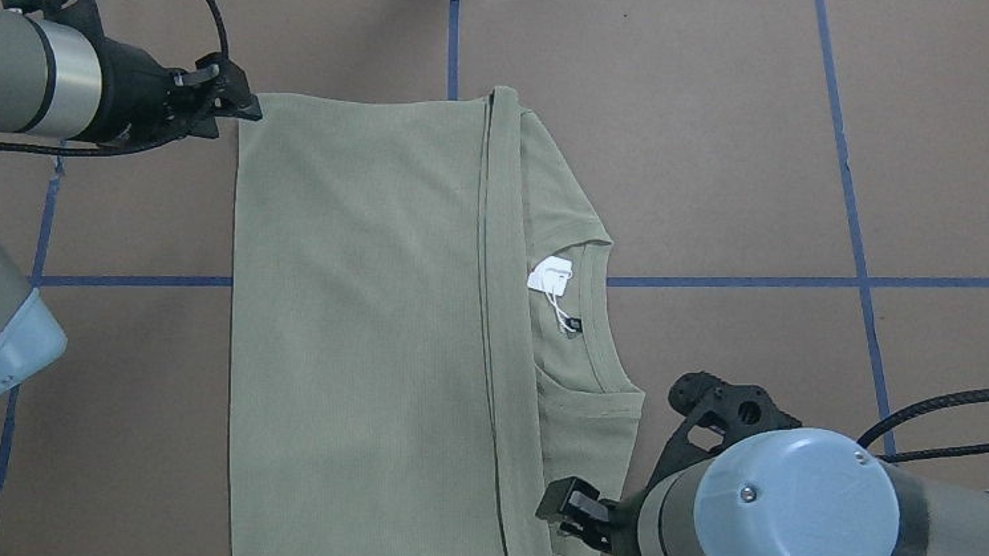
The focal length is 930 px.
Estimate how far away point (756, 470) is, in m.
0.399
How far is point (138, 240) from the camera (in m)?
0.906
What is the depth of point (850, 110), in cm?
97.7
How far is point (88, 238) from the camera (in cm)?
90.8
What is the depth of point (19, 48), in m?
0.564
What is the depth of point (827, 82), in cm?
98.4
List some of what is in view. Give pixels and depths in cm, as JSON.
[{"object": "white paper price tag", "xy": [551, 276], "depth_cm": 89.7}]
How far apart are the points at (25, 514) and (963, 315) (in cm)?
88.6
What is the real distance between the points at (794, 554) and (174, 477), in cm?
59.3
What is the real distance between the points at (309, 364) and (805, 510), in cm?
55.3
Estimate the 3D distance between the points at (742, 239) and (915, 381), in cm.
21.1
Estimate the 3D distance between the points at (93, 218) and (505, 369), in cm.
44.1
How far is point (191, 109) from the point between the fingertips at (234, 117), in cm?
10.5
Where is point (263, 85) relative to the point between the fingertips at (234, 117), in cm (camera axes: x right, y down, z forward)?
-1.4, -8.5, 17.3
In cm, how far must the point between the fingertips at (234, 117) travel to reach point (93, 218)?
21.7
